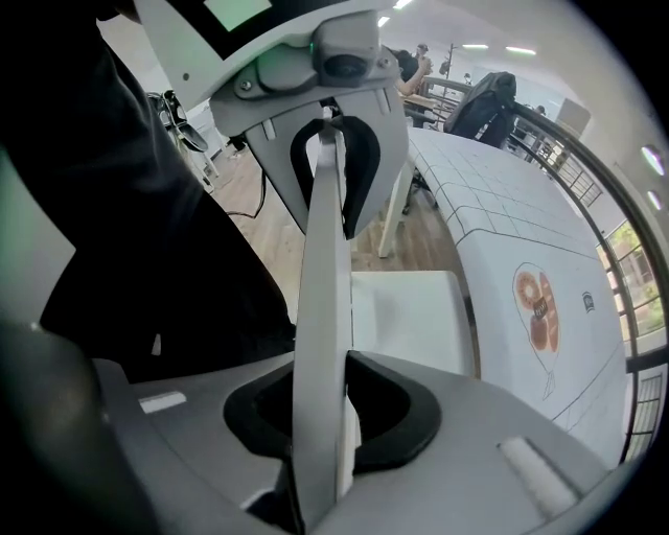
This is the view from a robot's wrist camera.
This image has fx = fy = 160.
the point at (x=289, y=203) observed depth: 0.11 metres
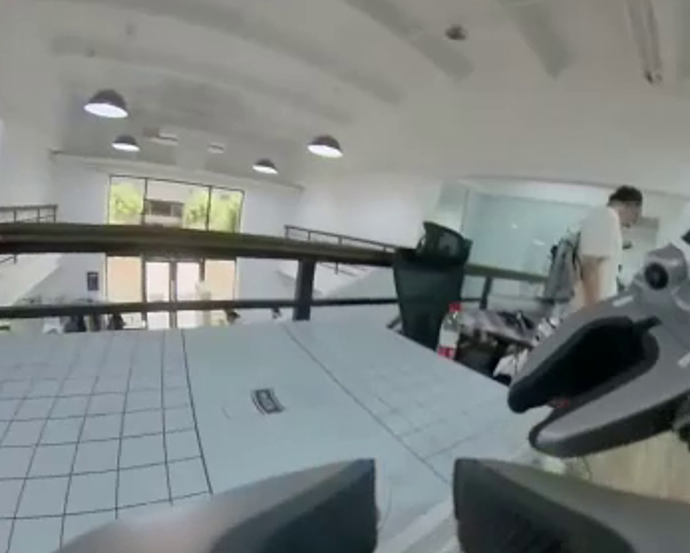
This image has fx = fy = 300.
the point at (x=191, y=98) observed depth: 4.45 metres
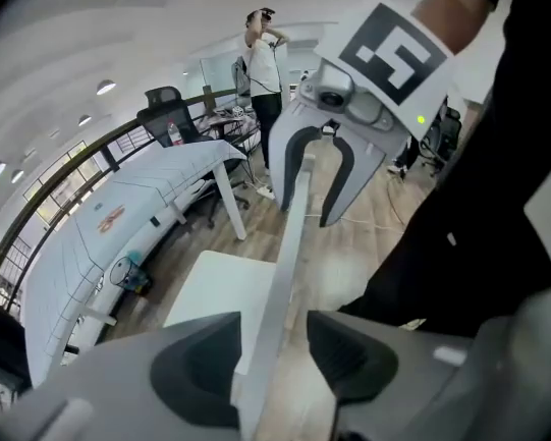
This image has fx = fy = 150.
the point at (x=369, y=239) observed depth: 1.06 metres
